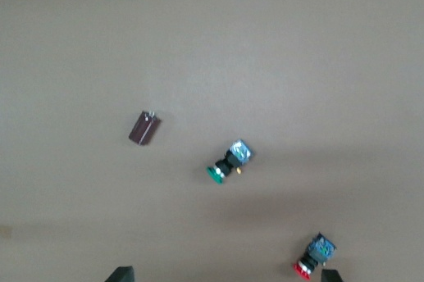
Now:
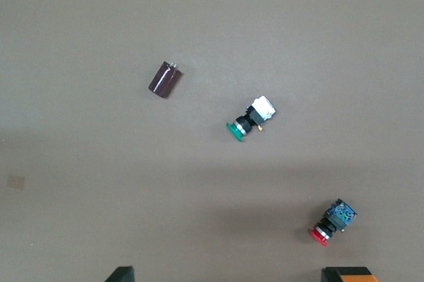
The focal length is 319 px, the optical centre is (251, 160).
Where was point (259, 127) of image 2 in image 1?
[238, 170]
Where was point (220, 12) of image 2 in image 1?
[195, 61]
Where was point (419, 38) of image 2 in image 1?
[388, 78]
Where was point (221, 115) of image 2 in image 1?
[200, 160]
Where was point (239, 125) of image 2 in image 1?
[217, 169]
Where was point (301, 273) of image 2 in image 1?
out of view
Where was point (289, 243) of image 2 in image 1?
[273, 278]
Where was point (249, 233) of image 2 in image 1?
[234, 270]
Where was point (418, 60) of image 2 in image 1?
[388, 98]
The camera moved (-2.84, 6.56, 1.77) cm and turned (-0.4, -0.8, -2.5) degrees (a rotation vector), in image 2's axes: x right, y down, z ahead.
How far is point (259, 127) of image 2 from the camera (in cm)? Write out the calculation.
Match in image 1: (238, 170)
Lens distortion: small
Corrected for the turn = (238, 170) rotated by (0.4, 0.8, 2.5) degrees = (242, 167)
Parallax in y = 167 - 127 = 40 px
Pixels from centre = 167 - 160 = 7 px
Depth = (focal length · move down - pixels from centre · move ahead) / parallax = (319 · 6.56 - 7 · 1.77) / 40 = (2092.64 - 12.39) / 40 = 2080.25 / 40 = 52.0 cm
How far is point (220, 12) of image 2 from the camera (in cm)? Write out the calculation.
Match in image 1: (195, 61)
Lens distortion: small
Corrected for the turn = (195, 61) rotated by (0.4, 0.8, 2.5) degrees = (204, 57)
Parallax in y = 57 - 12 = 45 px
Pixels from centre = 57 - 160 = -103 px
Depth = (focal length · move down - pixels from centre · move ahead) / parallax = (319 · 6.56 - (-103) · 1.77) / 45 = (2092.64 - (-182.31)) / 45 = 2274.95 / 45 = 50.6 cm
